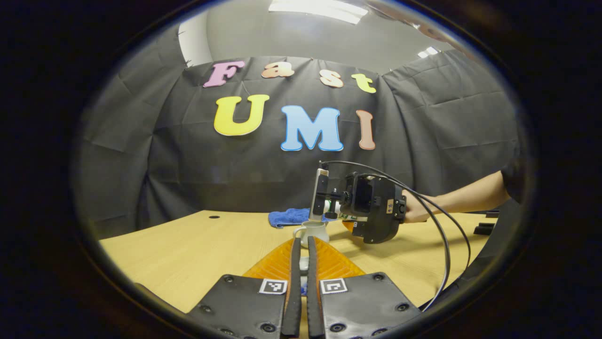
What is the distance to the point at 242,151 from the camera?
767 millimetres

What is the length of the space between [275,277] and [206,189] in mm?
848

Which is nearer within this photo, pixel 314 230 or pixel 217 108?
pixel 314 230

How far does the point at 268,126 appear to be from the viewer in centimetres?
80.2

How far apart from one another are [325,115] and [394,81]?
35.20 inches

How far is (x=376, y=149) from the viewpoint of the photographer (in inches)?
36.96

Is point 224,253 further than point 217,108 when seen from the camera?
No

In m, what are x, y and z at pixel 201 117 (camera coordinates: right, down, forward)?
(-0.626, -0.383, 0.707)

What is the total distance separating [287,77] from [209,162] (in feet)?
2.685

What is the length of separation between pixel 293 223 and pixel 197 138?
0.742 meters

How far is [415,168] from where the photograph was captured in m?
0.869

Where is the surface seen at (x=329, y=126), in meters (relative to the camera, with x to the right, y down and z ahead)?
(0.155, -0.315, 0.869)

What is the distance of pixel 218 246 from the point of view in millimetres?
328

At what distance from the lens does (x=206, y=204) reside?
73.6 cm

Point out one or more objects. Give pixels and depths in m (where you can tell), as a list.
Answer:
- blue cloth (289, 217): 0.602 m
- bottle (327, 206)
- black cable (447, 250)
- wooden table (188, 249): 0.261 m
- teapot lid (304, 266)
- pale teapot (312, 231): 0.345 m

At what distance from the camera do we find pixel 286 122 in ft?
2.707

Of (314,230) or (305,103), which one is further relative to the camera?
(305,103)

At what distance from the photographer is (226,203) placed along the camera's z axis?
2.486 feet
